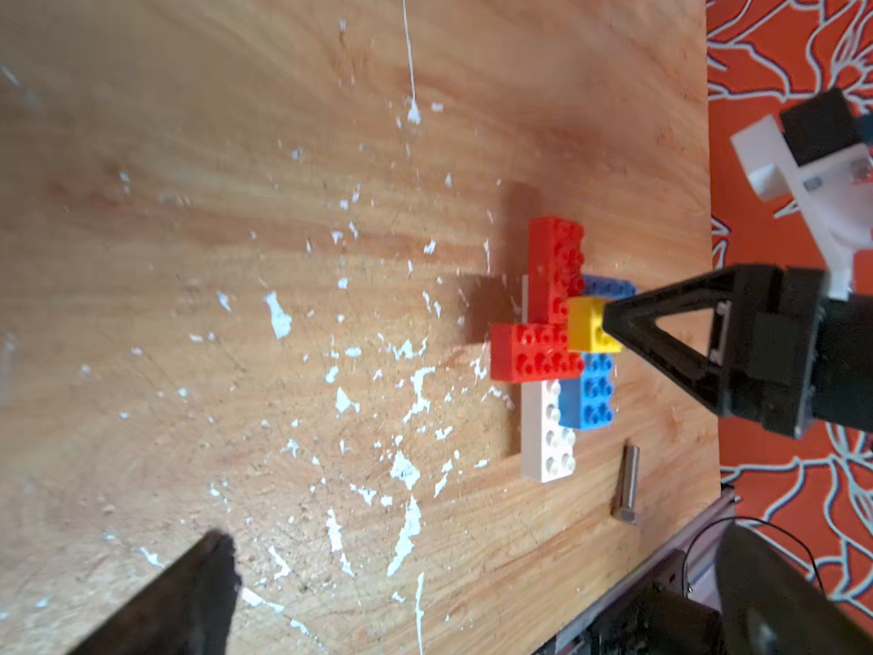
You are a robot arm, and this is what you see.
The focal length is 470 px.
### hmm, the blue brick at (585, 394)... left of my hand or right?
right

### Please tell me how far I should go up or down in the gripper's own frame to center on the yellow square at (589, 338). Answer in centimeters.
7.6cm down

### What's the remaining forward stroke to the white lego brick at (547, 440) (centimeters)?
18.1cm

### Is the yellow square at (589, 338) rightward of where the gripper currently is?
yes

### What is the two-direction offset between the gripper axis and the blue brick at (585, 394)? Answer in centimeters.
8.7cm to the right, then 11.9cm down

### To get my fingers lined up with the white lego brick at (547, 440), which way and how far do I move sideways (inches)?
2.4in to the right

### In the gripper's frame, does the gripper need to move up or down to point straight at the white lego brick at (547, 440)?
down

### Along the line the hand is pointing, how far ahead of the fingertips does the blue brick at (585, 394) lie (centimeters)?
19.6cm

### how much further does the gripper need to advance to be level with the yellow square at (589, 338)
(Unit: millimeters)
195mm

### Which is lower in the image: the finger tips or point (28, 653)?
point (28, 653)

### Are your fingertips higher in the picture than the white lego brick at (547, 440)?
no

